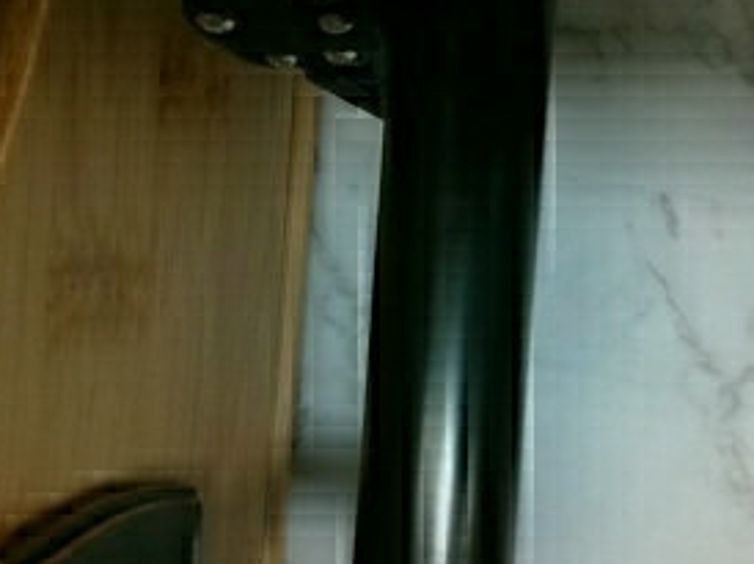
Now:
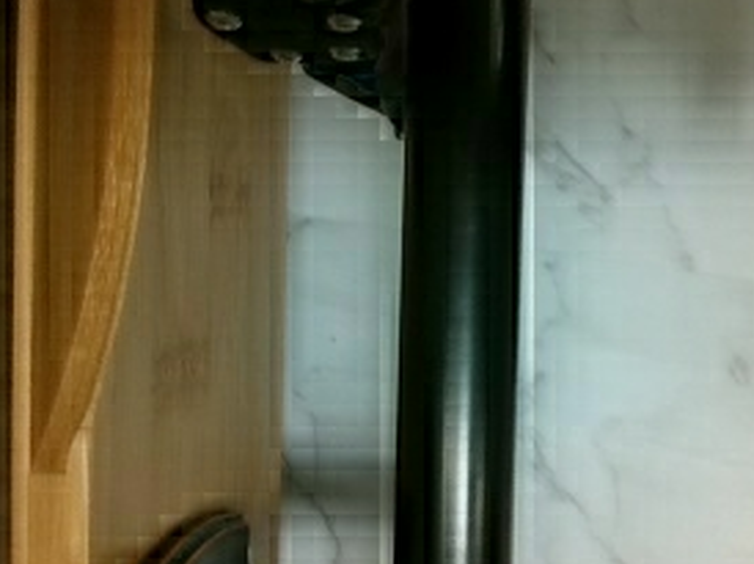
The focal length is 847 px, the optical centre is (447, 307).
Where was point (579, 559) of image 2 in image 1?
out of view
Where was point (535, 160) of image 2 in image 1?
out of view
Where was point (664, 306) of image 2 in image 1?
out of view
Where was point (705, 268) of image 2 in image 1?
out of view
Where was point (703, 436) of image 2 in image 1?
out of view
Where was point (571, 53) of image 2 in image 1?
out of view
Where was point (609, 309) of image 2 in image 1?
out of view
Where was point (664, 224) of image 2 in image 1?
out of view
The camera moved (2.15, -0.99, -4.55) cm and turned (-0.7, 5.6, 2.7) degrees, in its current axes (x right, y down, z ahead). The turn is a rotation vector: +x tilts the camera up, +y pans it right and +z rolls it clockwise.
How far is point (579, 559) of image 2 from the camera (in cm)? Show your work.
Match in image 1: out of view, so can't triangulate
Depth by eye ≈ 23.3 cm
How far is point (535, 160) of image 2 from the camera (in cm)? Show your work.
Match in image 1: out of view, so can't triangulate
Depth by eye ≈ 23.1 cm
